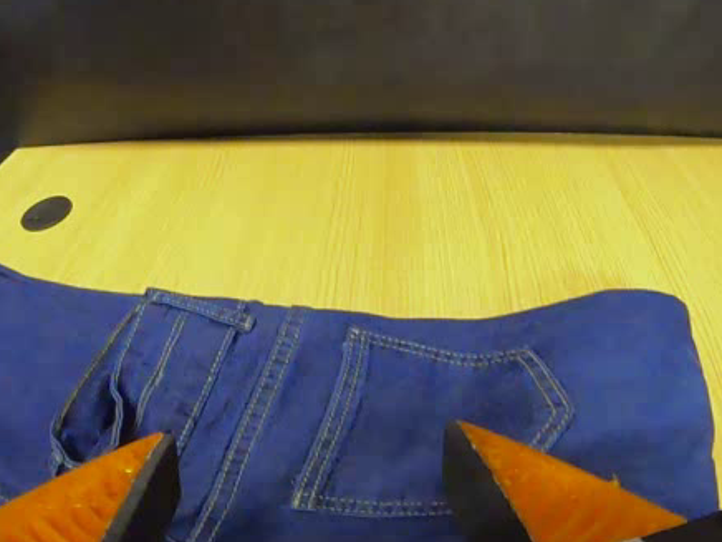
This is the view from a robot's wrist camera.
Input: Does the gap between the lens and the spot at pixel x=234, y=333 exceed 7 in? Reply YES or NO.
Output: YES
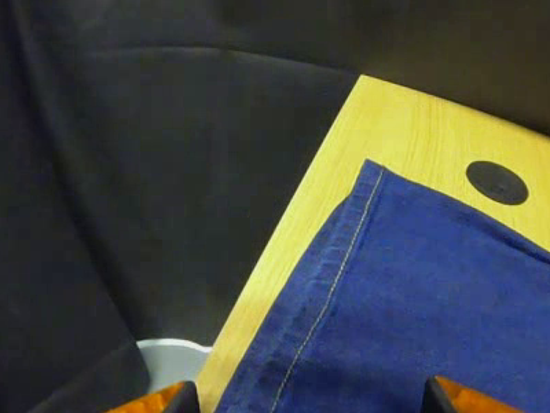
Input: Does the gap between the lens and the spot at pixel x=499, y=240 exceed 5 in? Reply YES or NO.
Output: YES
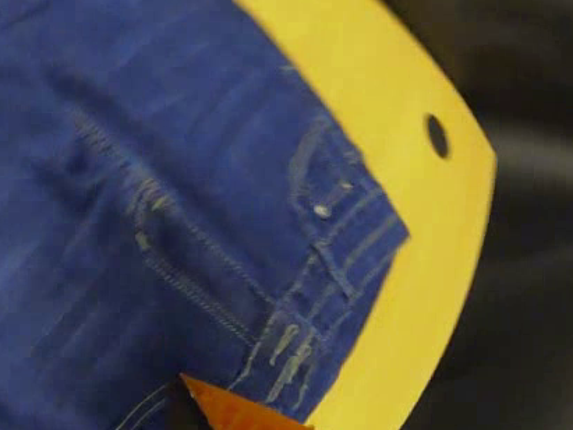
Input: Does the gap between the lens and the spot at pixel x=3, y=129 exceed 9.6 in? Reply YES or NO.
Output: NO
